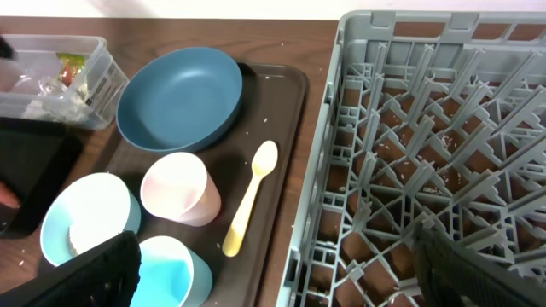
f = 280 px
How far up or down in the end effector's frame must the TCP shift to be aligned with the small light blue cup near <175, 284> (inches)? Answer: Down: 8.2 in.
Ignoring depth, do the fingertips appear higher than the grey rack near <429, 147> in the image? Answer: No.
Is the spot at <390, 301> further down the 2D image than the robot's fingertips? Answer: Yes.
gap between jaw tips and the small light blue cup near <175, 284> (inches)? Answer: 11.3 in.
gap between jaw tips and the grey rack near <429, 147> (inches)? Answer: 13.2 in.
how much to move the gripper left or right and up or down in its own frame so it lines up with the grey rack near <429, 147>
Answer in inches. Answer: Right: 8.1 in and down: 2.8 in.
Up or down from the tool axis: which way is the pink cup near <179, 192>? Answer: Down.
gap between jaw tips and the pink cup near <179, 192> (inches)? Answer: 10.7 in.
